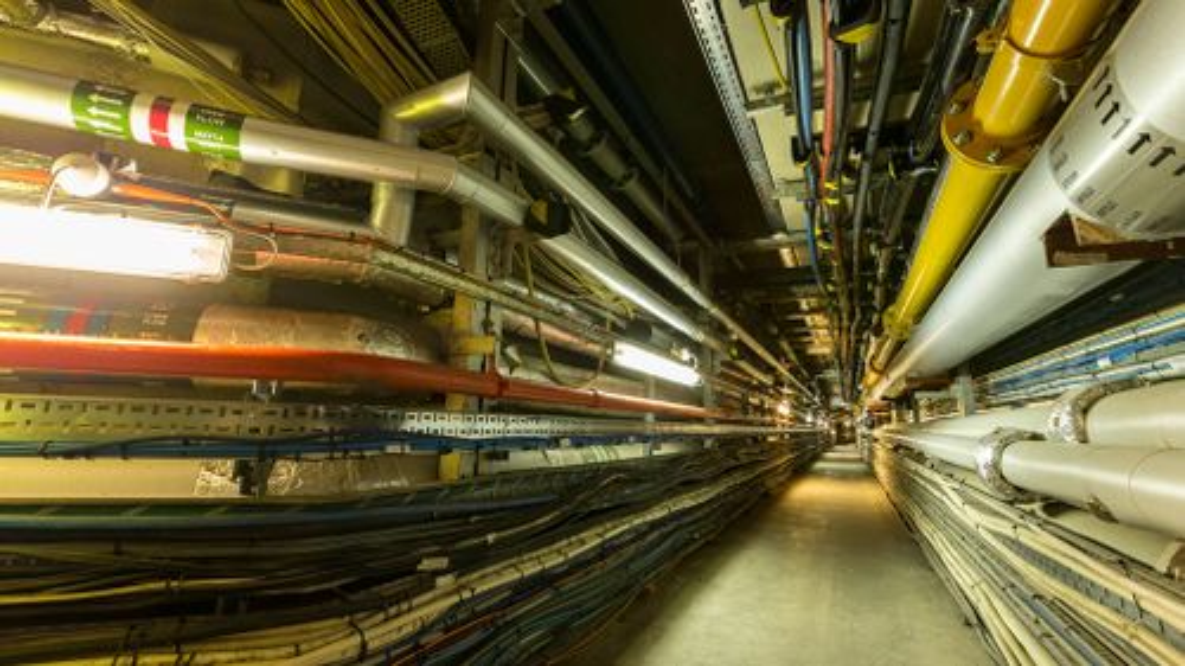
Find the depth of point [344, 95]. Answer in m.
Approx. 2.552 metres

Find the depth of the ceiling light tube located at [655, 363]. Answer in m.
Approx. 3.308 metres

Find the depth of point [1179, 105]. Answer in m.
Approx. 1.017 metres

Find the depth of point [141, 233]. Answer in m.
Approx. 1.337 metres

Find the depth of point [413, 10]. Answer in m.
Approx. 2.070 metres

